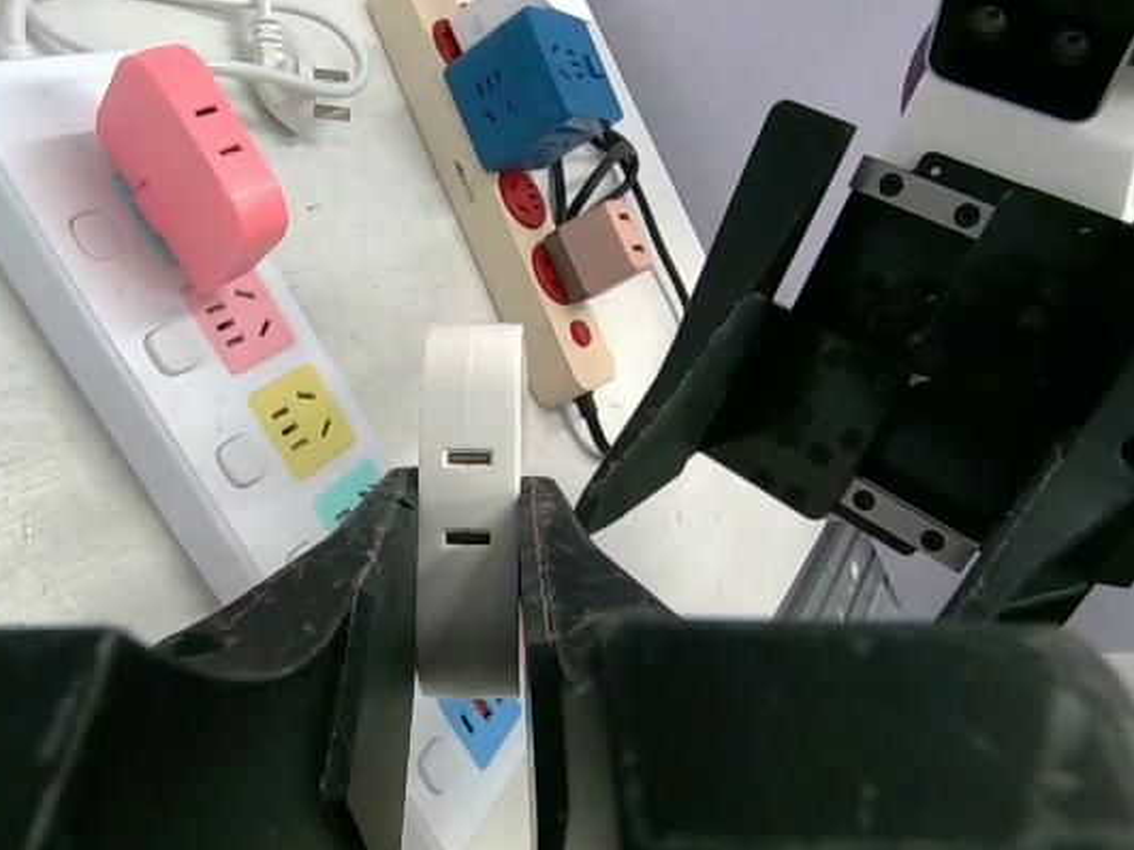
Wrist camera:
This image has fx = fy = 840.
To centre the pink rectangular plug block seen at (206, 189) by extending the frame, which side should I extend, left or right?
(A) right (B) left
(B)
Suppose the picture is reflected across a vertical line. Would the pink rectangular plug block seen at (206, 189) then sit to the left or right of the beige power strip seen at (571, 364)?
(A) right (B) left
(A)
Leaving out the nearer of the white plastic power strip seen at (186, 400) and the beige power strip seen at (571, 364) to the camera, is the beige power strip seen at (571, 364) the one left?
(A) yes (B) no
(A)
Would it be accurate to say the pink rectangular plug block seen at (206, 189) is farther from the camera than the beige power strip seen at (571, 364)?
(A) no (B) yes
(A)
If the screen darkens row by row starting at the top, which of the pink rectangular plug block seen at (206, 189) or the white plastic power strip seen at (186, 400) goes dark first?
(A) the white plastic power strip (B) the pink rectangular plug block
(B)
